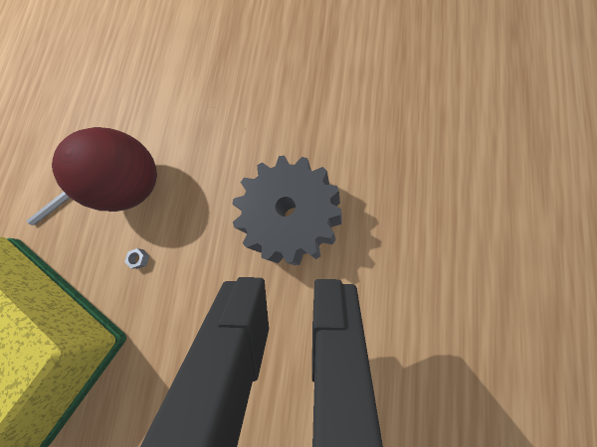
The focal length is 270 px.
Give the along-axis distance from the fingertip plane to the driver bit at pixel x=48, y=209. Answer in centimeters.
7.2

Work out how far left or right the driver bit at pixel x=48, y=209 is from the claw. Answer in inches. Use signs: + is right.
-6.0

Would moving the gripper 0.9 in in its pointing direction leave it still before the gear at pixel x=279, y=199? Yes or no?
yes

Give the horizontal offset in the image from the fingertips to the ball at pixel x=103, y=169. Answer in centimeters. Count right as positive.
-8.9

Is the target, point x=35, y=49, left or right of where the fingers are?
left

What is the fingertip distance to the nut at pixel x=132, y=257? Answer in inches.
4.2

